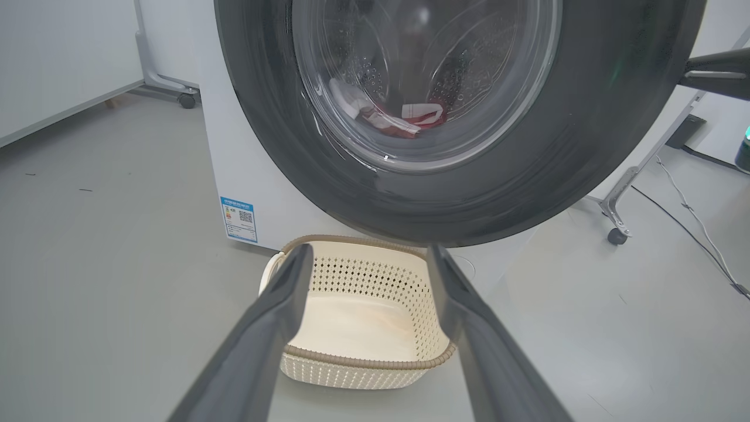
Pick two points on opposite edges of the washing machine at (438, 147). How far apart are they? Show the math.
Physical size: about 54.8 cm
Opposite edges: (210, 147), (634, 147)
Size in pixels = 634 - 210 = 424 px
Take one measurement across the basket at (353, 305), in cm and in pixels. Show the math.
Physical size: about 23.4 cm
Opposite edges: (335, 236), (376, 388)
Size in pixels = sqrt((376 - 335)^2 + (388 - 236)^2) = 157 px
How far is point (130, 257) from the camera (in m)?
0.54
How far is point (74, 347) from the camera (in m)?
0.41
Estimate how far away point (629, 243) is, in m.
0.95
